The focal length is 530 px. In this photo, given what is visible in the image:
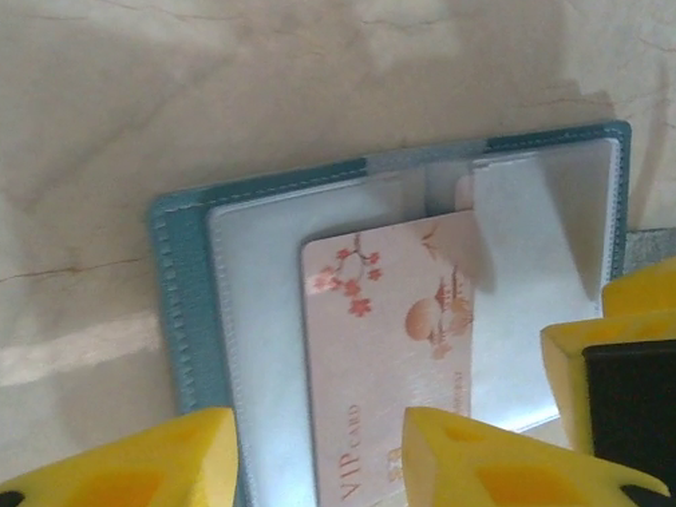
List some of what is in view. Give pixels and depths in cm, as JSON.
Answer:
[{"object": "pale pink credit card", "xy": [390, 355], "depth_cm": 14.8}]

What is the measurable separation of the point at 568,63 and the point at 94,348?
159 mm

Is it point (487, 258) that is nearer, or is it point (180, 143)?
point (180, 143)

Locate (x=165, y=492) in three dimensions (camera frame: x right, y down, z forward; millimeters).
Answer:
(-21, 29, 63)

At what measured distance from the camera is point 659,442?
0.367 feet

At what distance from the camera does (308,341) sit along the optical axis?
5.20 inches

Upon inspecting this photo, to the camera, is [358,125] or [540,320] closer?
[358,125]

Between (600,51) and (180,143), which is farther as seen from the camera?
(600,51)

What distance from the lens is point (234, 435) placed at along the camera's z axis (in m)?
0.09

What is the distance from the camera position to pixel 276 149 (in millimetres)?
133

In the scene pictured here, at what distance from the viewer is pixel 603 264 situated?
0.594 feet

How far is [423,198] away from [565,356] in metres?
0.05

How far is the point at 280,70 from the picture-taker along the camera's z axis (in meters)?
0.13

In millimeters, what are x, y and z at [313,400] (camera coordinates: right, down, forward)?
(-6, 38, 137)

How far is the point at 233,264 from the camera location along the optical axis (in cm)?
11.8

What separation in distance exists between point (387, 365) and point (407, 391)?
1.3cm

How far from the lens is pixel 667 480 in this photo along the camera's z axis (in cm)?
11.3
